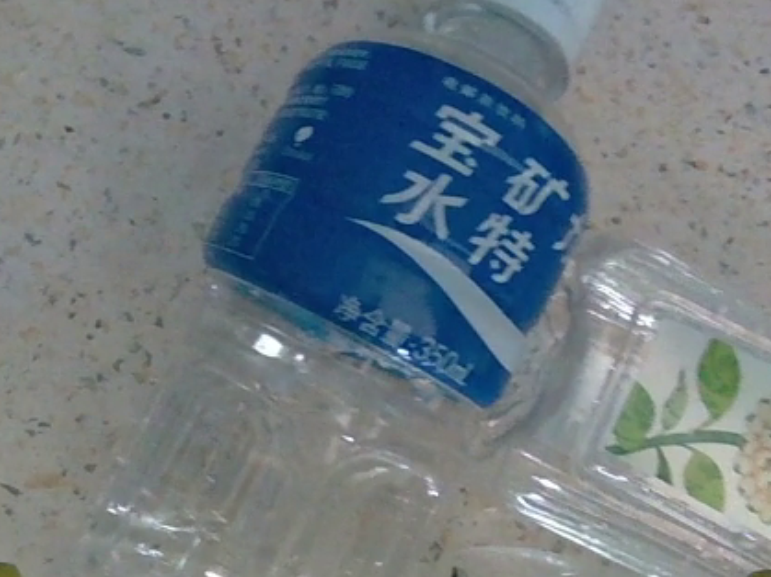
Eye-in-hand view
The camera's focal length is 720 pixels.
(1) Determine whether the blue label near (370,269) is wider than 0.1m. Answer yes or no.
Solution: no
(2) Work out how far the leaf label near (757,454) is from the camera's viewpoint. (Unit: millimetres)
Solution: Roughly 126mm.
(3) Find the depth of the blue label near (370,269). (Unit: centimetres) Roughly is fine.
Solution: The depth is 11cm.
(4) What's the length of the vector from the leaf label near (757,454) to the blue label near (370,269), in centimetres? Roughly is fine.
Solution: Best guess: 8cm.
